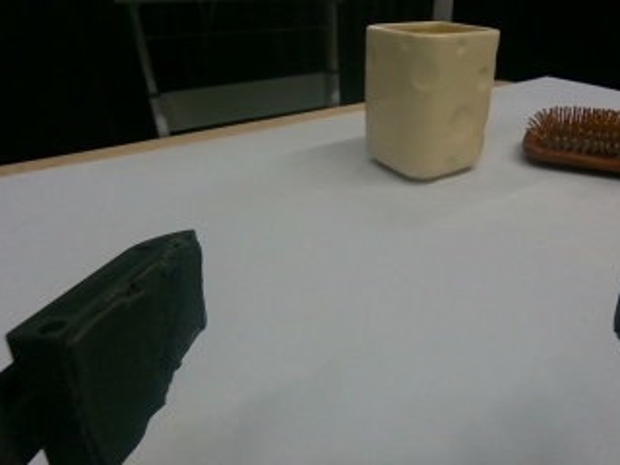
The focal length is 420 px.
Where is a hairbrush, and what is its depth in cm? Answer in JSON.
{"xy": [597, 140], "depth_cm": 35.9}
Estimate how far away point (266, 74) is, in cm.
179.4
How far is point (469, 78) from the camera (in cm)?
31.2
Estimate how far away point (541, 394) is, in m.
0.171
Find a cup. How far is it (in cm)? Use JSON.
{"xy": [431, 57], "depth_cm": 29.0}
